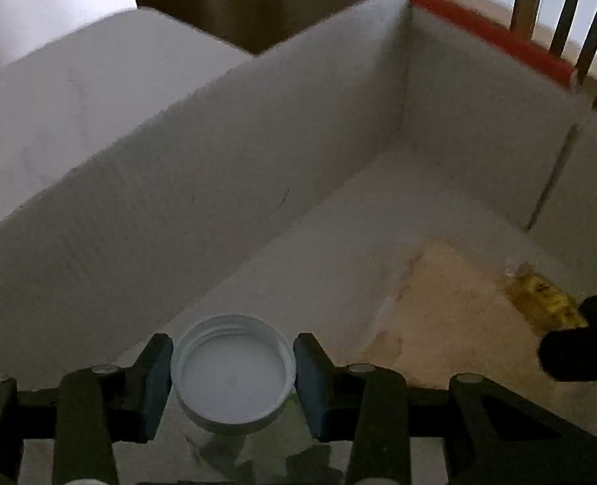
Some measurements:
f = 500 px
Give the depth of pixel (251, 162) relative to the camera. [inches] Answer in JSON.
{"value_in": 8.5}
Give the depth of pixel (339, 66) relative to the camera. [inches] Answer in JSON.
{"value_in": 8.6}
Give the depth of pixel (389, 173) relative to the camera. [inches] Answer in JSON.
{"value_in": 11.3}
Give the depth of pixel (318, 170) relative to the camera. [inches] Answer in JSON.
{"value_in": 10.1}
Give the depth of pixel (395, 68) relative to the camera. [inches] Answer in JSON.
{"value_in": 9.9}
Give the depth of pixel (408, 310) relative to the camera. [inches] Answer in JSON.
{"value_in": 8.3}
